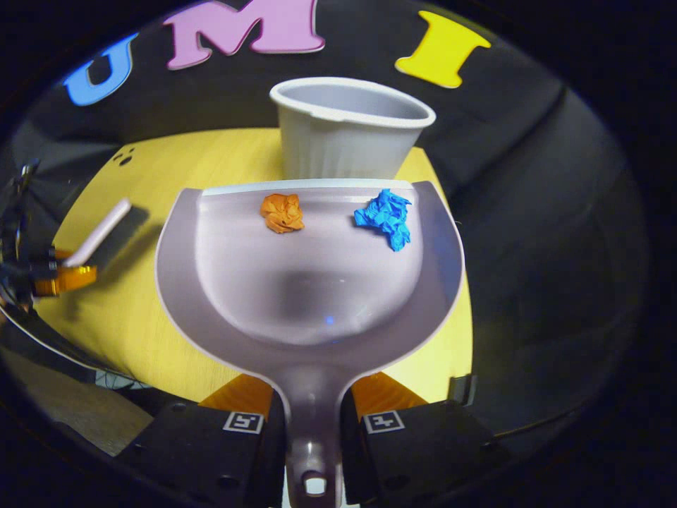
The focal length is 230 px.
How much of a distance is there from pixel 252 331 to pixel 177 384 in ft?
0.968

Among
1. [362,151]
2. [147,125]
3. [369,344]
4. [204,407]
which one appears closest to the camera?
[204,407]

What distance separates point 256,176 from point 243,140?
182mm

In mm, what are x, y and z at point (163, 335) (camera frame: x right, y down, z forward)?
(-304, 164, 284)

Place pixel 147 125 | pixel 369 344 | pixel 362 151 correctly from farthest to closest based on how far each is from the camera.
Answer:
pixel 147 125 > pixel 362 151 > pixel 369 344

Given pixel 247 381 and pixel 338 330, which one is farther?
pixel 338 330

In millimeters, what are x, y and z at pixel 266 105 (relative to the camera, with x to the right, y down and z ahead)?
(-171, -447, 451)

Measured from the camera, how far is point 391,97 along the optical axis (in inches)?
11.85

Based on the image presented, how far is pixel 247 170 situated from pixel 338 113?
352 mm

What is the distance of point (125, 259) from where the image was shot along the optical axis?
32.7cm

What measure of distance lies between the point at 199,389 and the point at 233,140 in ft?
2.246

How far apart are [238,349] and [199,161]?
571 mm

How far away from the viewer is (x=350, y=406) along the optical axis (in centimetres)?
8.1

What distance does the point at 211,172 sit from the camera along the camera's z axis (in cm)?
45.2

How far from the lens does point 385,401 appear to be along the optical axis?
3.25 inches

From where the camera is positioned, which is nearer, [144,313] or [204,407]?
[204,407]

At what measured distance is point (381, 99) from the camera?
0.315m

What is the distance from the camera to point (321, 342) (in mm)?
146

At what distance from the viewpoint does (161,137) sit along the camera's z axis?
1.655 feet

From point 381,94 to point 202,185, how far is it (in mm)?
445

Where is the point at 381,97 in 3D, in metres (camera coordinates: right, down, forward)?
(0.090, -0.320, 0.310)

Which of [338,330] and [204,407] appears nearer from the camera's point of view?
[204,407]

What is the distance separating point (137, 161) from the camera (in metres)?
0.437
